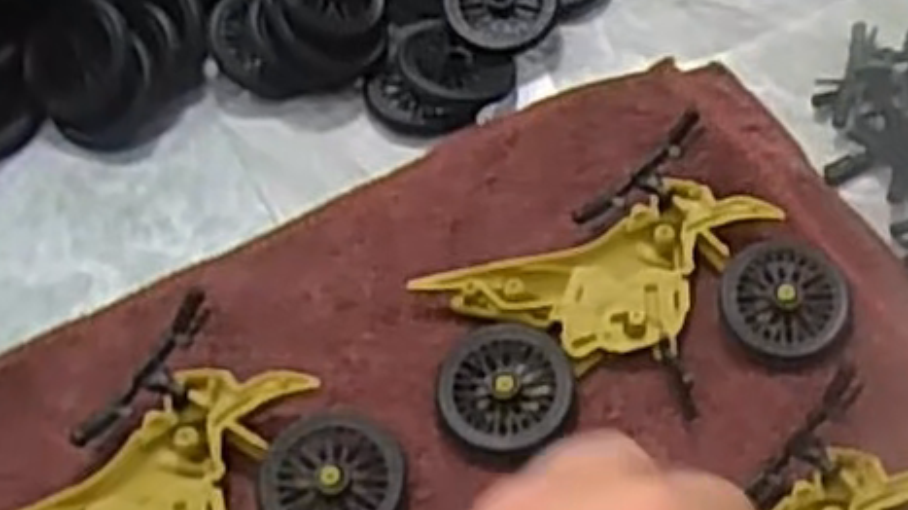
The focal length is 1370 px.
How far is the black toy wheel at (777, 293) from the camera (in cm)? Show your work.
Edges: (719, 298), (851, 298)
Actual size ~ 3.9 cm
Size in the image = 851 - 719 = 132 px
Depth = focal length * actual size / size in the image = 1370 * 3.9 / 132 = 40.5 cm
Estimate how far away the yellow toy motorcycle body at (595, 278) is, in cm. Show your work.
Edges: (406, 287), (783, 212)
Actual size ~ 11.2 cm
Size in the image = sqrt((783 - 406)**2 + (287 - 212)**2) = 384 px
Depth = focal length * actual size / size in the image = 1370 * 11.2 / 384 = 40.0 cm
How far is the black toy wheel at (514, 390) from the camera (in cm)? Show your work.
Edges: (433, 390), (576, 390)
Actual size ~ 4.0 cm
Size in the image = 576 - 433 = 143 px
Depth = focal length * actual size / size in the image = 1370 * 4.0 / 143 = 38.3 cm
